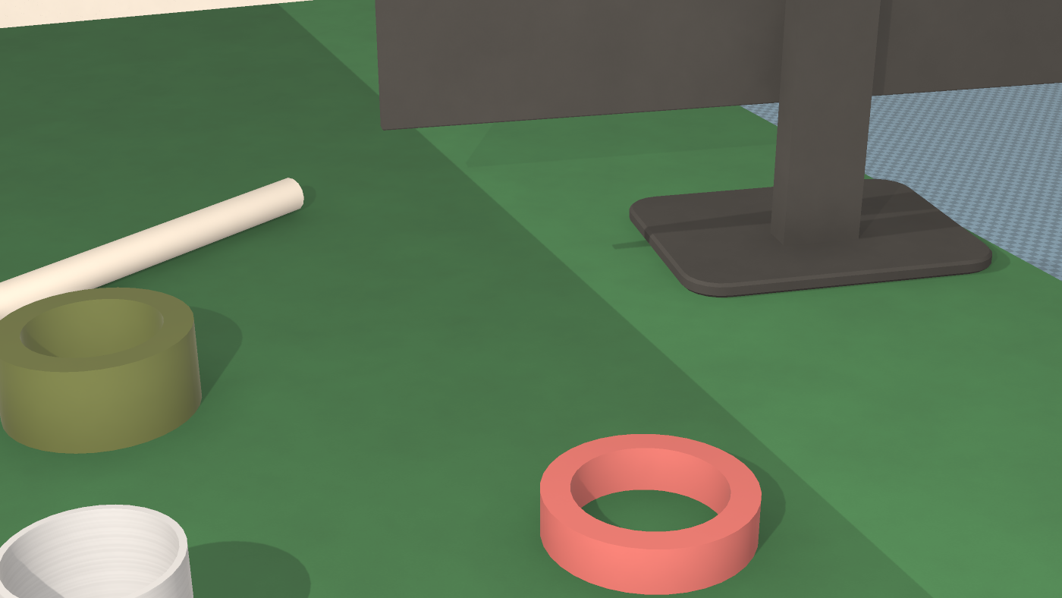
Q1. Figure out the depth difference between the spot at (263, 168) and the closer monitor at (731, 67)
Tell me briefly.
A1. 213 mm.

Q2. Under 330 mm from the camera, the spot at (617, 477)?
A2. no

Q3. Of the two, the spot at (207, 73) and the spot at (291, 209), which one is farther back? Answer in a sentence.
A3. The more distant is the spot at (207, 73).

Q4. What's the range from the camera to the spot at (26, 219)? Tell me briefly.
A4. Close to 1106 mm.

Q5. How much distance separates the camera from the spot at (37, 94)? Tell me briefly.
A5. 1403 mm from the camera.

